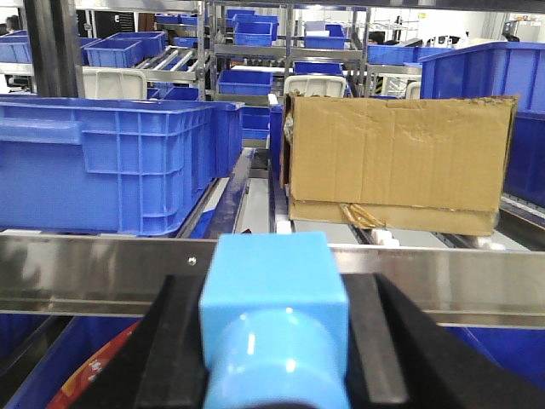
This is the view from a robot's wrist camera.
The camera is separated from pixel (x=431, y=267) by 49.7 cm.
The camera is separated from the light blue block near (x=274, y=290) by 8.6 cm.
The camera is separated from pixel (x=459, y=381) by 6.9 cm.
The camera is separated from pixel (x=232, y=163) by 100.2 cm.
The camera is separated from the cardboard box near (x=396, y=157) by 59.3 cm.
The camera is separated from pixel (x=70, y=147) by 51.4 cm.
